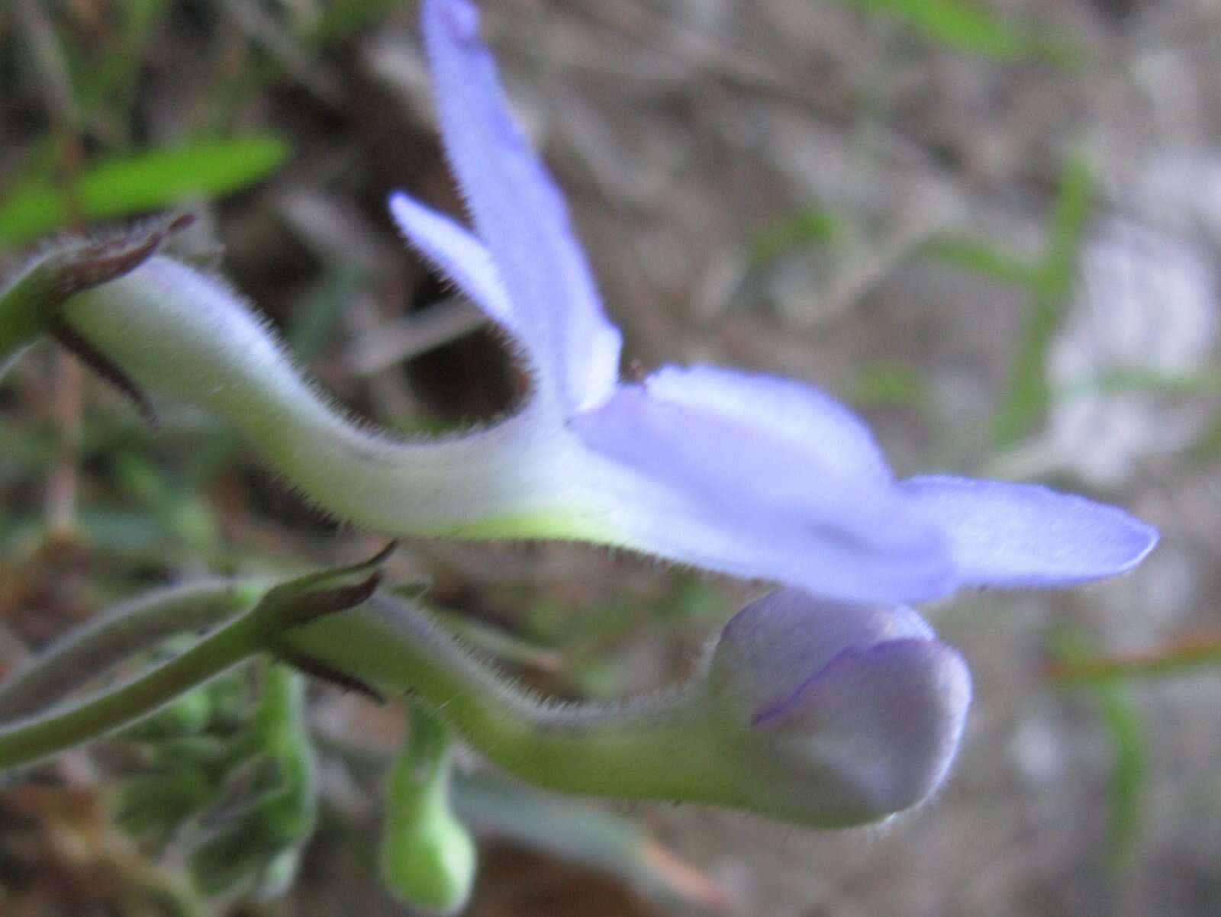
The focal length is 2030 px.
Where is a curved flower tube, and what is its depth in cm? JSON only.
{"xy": [717, 730], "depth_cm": 7.0}
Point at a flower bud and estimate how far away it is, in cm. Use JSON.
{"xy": [836, 706], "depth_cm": 6.7}
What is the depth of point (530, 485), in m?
0.068
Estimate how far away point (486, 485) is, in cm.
6.9
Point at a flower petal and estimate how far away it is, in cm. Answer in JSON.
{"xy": [760, 503], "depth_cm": 5.9}
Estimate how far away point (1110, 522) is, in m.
0.062
